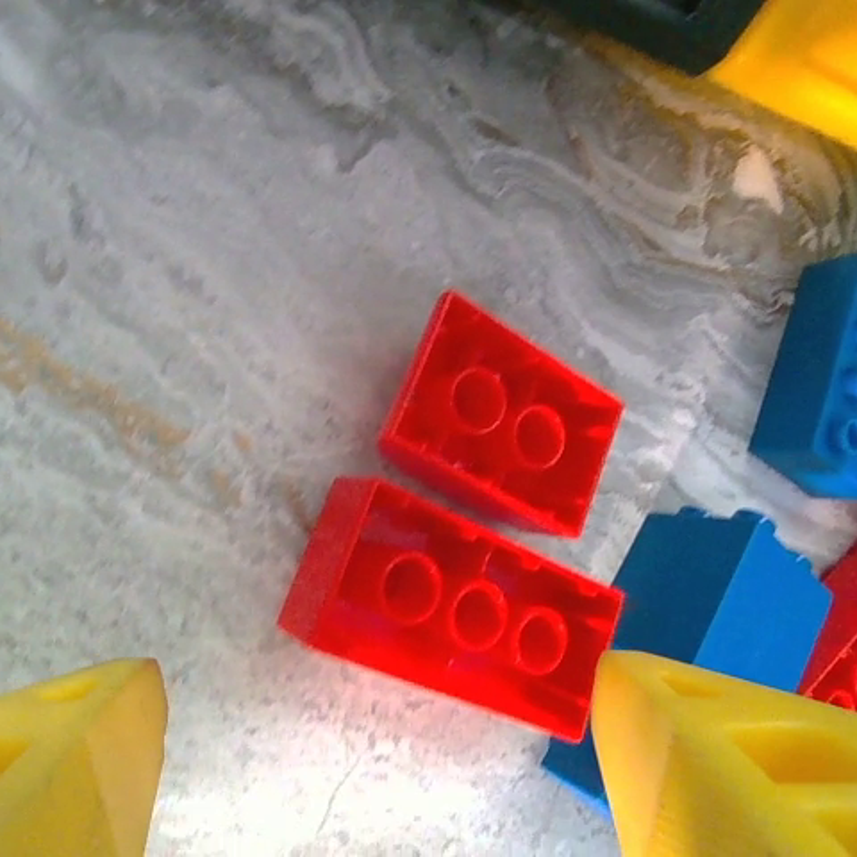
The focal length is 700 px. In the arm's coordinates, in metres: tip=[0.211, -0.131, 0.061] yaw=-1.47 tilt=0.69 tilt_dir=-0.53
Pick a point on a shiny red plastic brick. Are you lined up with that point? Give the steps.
Shiny red plastic brick: at (406, 590)
Where the gripper would land if lowered vertically: (292, 644)
Error right in the picture ~ 0.022 m
Error up in the picture ~ 0.008 m
Picture right, in the arm's axes = (cos(yaw), sin(yaw)) = (cos(-1.47), sin(-1.47)) = (0.101, -0.995)
Picture up, in the arm's axes = (-sin(yaw), cos(yaw)) = (0.995, 0.101)
Move = error right * picture right + error up * picture up = 0.022 * (0.101, -0.995) + 0.008 * (0.995, 0.101) = (0.010, -0.021) m
Target = tip + move = (0.211, -0.131) + (0.010, -0.021) = (0.221, -0.152) m
Length of the move = sqrt(0.010**2 + (-0.021)**2) = 0.023 m
Lined up (within 0.02 m)? 0.023 >= 0.02, so no
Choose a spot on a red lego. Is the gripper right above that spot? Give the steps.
Red lego: at (493, 424)
Where the gripper would land if lowered vertically: (292, 644)
Error right in the picture ~ 0.038 m
Error up in the picture ~ 0.039 m
Picture right, in the arm's axes = (cos(yaw), sin(yaw)) = (cos(-1.47), sin(-1.47)) = (0.101, -0.995)
Picture up, in the arm's axes = (-sin(yaw), cos(yaw)) = (0.995, 0.101)
Move = error right * picture right + error up * picture up = 0.038 * (0.101, -0.995) + 0.039 * (0.995, 0.101) = (0.043, -0.034) m
Target = tip + move = (0.211, -0.131) + (0.043, -0.034) = (0.254, -0.165) m
Length of the move = sqrt(0.043**2 + (-0.034)**2) = 0.055 m
Lined up (within 0.02 m)? 0.055 >= 0.02, so no
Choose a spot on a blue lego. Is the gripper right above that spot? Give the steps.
Blue lego: at (834, 406)
Where the gripper would land if lowered vertically: (292, 644)
Error right in the picture ~ 0.151 m
Error up in the picture ~ 0.049 m
Picture right, in the arm's axes = (cos(yaw), sin(yaw)) = (cos(-1.47), sin(-1.47)) = (0.101, -0.995)
Picture up, in the arm's axes = (-sin(yaw), cos(yaw)) = (0.995, 0.101)
Move = error right * picture right + error up * picture up = 0.151 * (0.101, -0.995) + 0.049 * (0.995, 0.101) = (0.064, -0.145) m
Target = tip + move = (0.211, -0.131) + (0.064, -0.145) = (0.275, -0.276) m
Length of the move = sqrt(0.064**2 + (-0.145)**2) = 0.158 m
Lined up (within 0.02 m)? 0.158 >= 0.02, so no
